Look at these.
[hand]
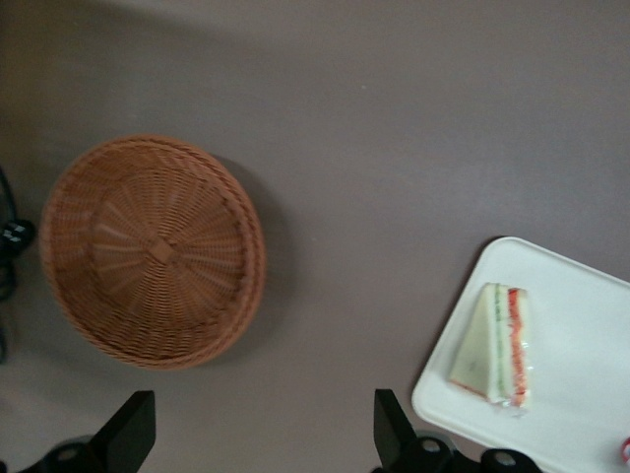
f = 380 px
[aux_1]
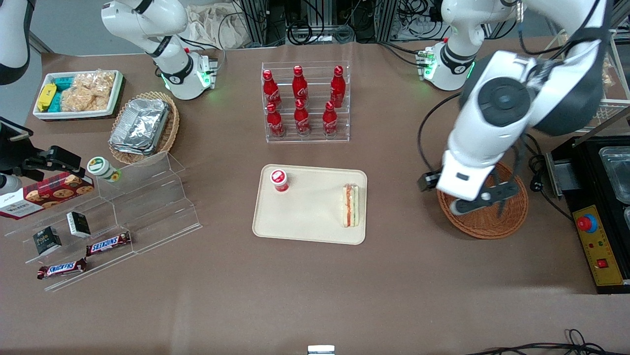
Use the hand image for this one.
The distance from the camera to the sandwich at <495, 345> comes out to 46.7 cm.
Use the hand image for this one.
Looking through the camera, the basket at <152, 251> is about 50.9 cm away.
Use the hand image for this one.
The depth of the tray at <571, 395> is 48.1 cm.
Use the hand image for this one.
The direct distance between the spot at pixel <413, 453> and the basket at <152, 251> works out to 47.9 cm.
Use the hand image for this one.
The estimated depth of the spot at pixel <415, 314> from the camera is 49.3 cm.
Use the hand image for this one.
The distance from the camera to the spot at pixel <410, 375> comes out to 50.2 cm.
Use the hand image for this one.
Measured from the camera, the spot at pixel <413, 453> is 10.0 cm away.
